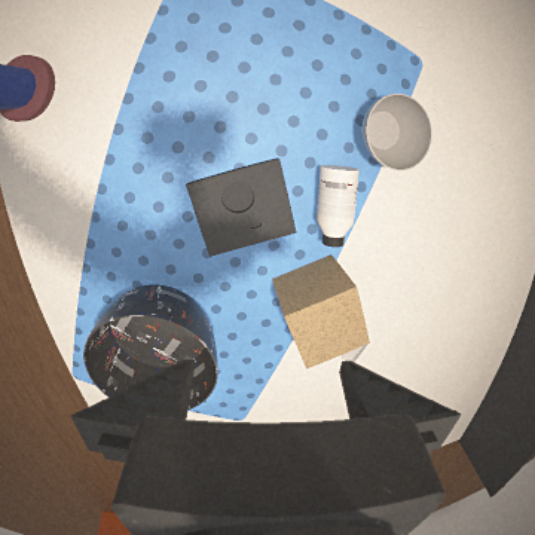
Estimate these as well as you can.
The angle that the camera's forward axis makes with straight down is 27 degrees.
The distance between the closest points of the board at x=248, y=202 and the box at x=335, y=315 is 0.056 meters.
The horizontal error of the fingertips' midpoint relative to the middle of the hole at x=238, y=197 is 0.010 meters.
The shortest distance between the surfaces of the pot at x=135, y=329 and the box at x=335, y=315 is 0.098 meters.
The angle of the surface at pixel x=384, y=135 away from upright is 90 degrees.
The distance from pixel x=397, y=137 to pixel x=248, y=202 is 0.222 meters.
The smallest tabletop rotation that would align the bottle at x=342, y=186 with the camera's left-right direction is 88 degrees.
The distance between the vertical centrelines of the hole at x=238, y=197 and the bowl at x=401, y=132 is 0.212 meters.
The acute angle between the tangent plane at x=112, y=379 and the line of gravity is 3 degrees.
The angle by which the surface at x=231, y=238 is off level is 0 degrees.
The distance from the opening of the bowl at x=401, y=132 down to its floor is 0.047 meters.
